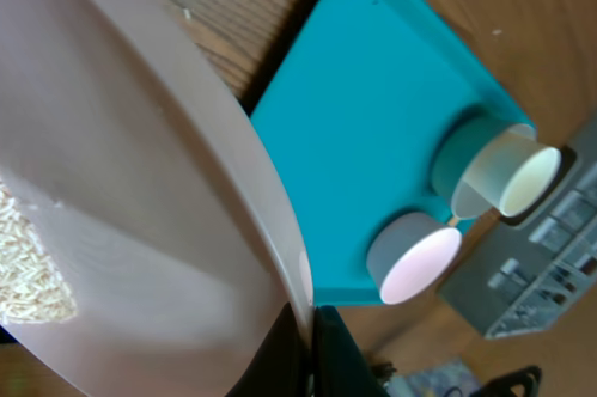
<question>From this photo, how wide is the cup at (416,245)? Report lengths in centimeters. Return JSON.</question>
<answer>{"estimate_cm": 9.9}</answer>
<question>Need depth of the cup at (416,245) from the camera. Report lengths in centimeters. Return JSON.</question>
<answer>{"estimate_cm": 42.1}</answer>
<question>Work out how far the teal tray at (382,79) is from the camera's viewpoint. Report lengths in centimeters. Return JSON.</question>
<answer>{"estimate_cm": 31.5}</answer>
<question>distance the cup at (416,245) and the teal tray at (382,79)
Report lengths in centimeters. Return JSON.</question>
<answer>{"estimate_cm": 19.4}</answer>
